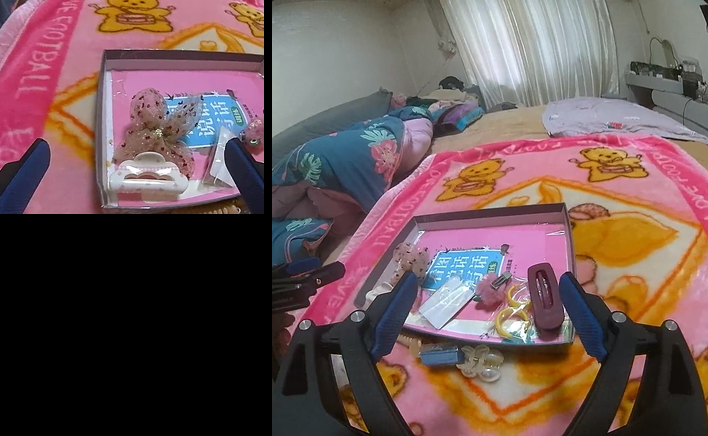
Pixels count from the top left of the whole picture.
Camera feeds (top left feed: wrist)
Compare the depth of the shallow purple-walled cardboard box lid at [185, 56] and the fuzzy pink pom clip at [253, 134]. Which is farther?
The shallow purple-walled cardboard box lid
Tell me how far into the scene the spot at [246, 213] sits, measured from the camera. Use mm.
Approximately 179 mm
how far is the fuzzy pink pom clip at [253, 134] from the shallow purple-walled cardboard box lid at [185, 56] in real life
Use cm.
Approximately 16.5 cm
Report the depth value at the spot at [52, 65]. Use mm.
Approximately 339 mm
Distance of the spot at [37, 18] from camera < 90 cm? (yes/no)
Yes
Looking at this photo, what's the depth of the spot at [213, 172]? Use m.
Approximately 0.215 m
